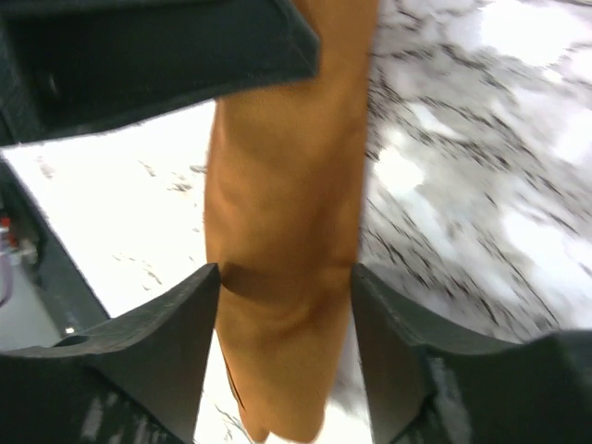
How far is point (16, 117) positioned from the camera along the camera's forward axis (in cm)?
6.6

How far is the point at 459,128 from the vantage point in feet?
0.391

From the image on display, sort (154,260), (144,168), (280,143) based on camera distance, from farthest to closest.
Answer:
(154,260), (144,168), (280,143)

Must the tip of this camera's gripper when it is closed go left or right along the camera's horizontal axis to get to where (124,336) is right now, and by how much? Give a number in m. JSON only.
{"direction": "left", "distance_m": 0.031}

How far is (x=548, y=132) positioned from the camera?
4.13 inches

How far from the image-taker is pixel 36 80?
0.073 m

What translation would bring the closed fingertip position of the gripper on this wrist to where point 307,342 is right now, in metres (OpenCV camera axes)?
(0.010, 0.029, 0.000)

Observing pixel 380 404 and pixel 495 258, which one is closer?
pixel 380 404

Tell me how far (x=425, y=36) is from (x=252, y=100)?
0.198ft

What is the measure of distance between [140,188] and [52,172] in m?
0.149

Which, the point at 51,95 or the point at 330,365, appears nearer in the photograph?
the point at 51,95

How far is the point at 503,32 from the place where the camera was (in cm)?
10.6

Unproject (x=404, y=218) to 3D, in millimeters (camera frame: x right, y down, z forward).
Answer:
(40, -2, 138)

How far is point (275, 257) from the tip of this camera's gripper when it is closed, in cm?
1.4

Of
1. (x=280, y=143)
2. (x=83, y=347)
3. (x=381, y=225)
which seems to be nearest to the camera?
(x=83, y=347)

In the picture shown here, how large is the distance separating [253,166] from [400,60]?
0.063 meters

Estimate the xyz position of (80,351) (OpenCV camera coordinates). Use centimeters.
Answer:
(-3.9, 2.3, 6.4)

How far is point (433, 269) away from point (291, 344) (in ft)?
0.209

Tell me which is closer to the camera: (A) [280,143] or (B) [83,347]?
(B) [83,347]

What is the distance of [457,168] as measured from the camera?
0.402ft

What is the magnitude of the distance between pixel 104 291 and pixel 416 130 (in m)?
0.309

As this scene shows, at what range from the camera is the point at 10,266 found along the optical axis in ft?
1.600

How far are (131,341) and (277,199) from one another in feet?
0.225

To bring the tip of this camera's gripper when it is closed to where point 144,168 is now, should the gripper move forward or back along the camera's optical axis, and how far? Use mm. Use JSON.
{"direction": "forward", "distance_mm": 88}

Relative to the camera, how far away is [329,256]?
142 millimetres

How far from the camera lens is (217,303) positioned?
0.502 ft

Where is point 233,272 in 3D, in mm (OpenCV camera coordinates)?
(-26, 19, 144)
